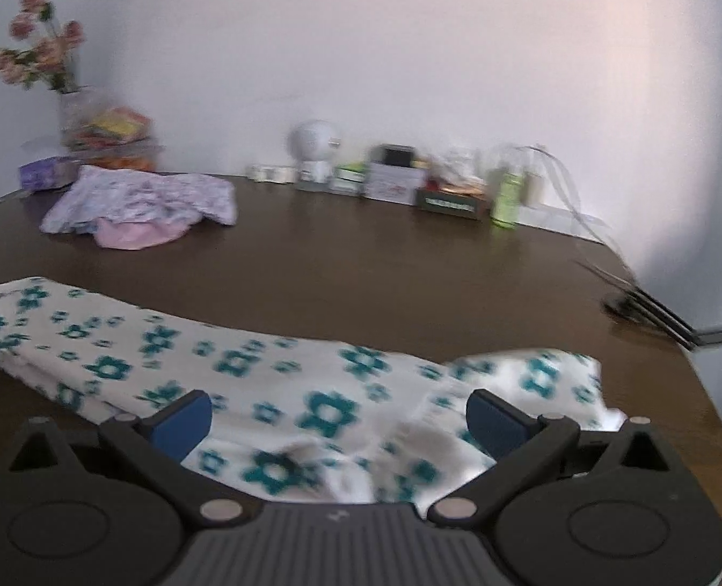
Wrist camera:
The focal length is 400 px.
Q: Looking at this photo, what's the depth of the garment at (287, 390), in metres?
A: 0.220 metres.
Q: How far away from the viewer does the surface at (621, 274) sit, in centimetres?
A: 49.6 centimetres.
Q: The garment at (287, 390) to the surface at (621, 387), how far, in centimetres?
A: 26.6 centimetres.
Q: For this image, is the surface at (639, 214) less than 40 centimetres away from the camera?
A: Nope.
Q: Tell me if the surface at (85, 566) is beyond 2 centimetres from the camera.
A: Yep.
